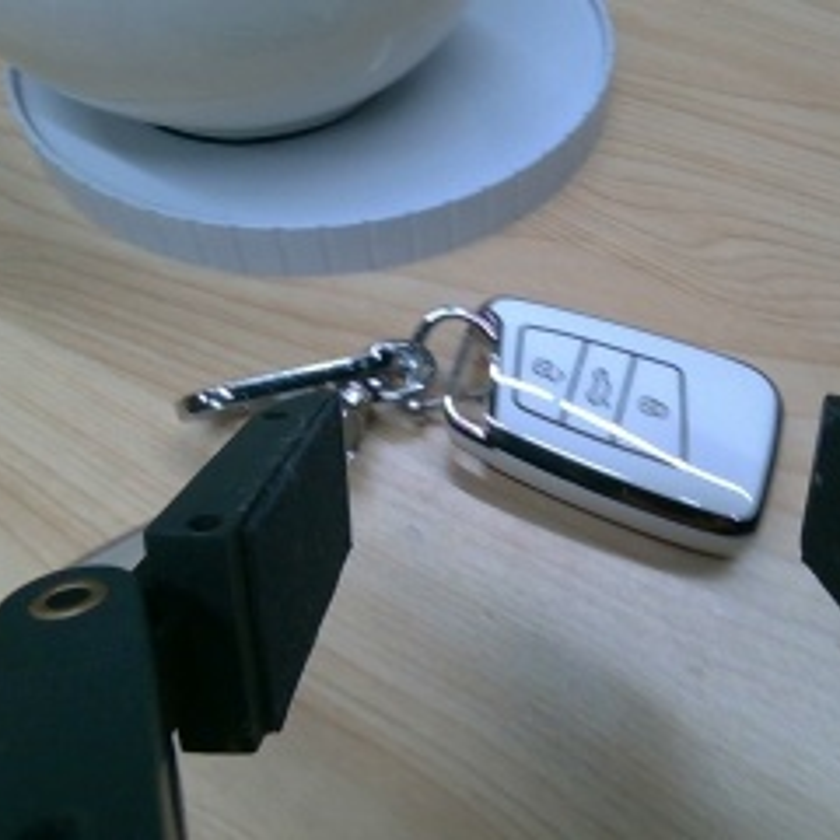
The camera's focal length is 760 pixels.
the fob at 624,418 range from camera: 14.6cm
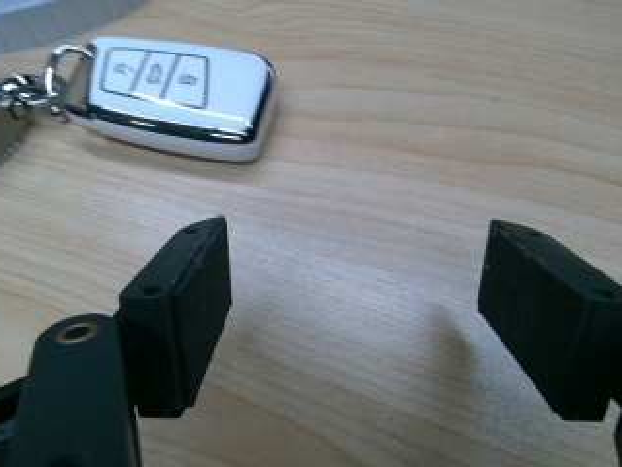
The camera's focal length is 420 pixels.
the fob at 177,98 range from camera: 13.0cm
